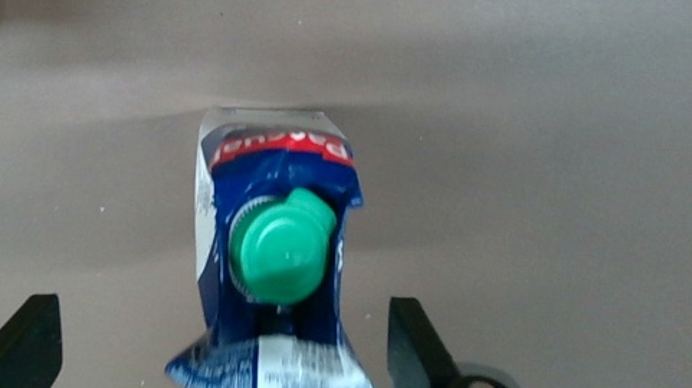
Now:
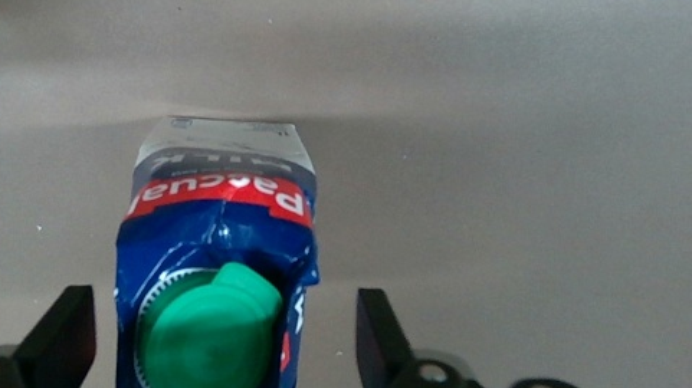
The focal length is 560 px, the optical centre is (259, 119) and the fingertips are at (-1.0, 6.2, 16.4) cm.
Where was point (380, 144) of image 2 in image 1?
[398, 128]
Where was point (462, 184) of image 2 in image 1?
[473, 163]
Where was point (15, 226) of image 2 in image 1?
[80, 208]
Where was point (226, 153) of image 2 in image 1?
[277, 124]
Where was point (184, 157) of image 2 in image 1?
[246, 126]
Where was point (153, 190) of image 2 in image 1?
[230, 145]
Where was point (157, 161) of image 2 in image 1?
[225, 130]
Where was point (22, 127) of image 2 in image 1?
[86, 120]
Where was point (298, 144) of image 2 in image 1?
[330, 124]
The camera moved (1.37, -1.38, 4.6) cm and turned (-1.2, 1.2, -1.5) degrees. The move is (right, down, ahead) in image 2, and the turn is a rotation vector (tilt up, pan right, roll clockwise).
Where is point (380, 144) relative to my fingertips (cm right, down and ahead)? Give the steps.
Match in image 1: (398, 128)
Lens distortion: small
Without the rotation = (398, 128) rotated by (1.2, -1.2, 1.5) degrees = (385, 120)
Parallax in y = 120 - 144 = -24 px
Pixels from centre = 120 - 119 = 1 px
Depth = (focal length * move down - pixels from centre * move ahead) / parallax = (560 * (-1.38) - 1 * 4.6) / (-24) = (-772.8 - 4.6) / (-24) = -777.4 / (-24) = 32.4 cm
Right of the camera = (x - centre x) * depth / focal length = (380 - 259) * 32.4 / 560 = 7.0 cm
Down from the camera = (y - centre y) * depth / focal length = (144 - 119) * 32.4 / 560 = 1.4 cm
From the fingertips = (right, down, depth) - fingertips = (7.0, 1.4, 32.4) - (-1.0, 6.2, 16.4) = (8.0, -4.8, 16.0) cm
Would the fingertips close on that exact spot? no
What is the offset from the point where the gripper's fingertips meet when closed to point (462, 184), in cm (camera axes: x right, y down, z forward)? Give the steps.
Match in image 1: (473, 163)
Lens distortion: small
Without the rotation = (473, 163) rotated by (1.2, -1.2, 1.5) degrees = (458, 156)
Parallax in y = 156 - 184 = -28 px
Pixels from centre = 156 - 119 = 37 px
Depth = (focal length * move down - pixels from centre * move ahead) / parallax = (560 * (-1.38) - 37 * 4.6) / (-28) = (-772.8 - 170.2) / (-28) = -943 / (-28) = 33.7 cm
Right of the camera = (x - centre x) * depth / focal length = (462 - 259) * 33.7 / 560 = 12.2 cm
Down from the camera = (y - centre y) * depth / focal length = (184 - 119) * 33.7 / 560 = 3.9 cm
From the fingertips = (right, down, depth) - fingertips = (12.2, 3.9, 33.7) - (-1.0, 6.2, 16.4) = (13.2, -2.3, 17.3) cm
Would the fingertips close on that exact spot? no
